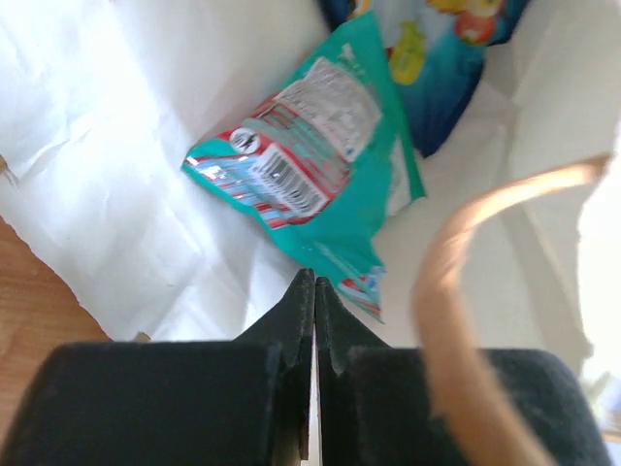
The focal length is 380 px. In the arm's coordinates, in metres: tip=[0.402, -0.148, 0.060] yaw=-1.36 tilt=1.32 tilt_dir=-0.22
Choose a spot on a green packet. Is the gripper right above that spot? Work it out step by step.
Green packet: at (320, 162)
Where the gripper would land: (226, 285)
Error right in the picture ≈ 0.020 m
Error up in the picture ≈ 0.060 m
Picture right, in the arm's axes = (cos(yaw), sin(yaw)) = (cos(-1.36), sin(-1.36)) = (0.209, -0.978)
Picture up, in the arm's axes = (-sin(yaw), cos(yaw)) = (0.978, 0.209)
Move = error right × picture right + error up × picture up = 0.020 × (0.209, -0.978) + 0.060 × (0.978, 0.209) = (0.063, -0.007) m
New position = tip + move = (0.402, -0.148) + (0.063, -0.007) = (0.465, -0.155) m
Length of the move = √(0.063² + (-0.007)²) = 0.063 m
Lined up (within 0.02 m)? 0.063 ≥ 0.02, so no
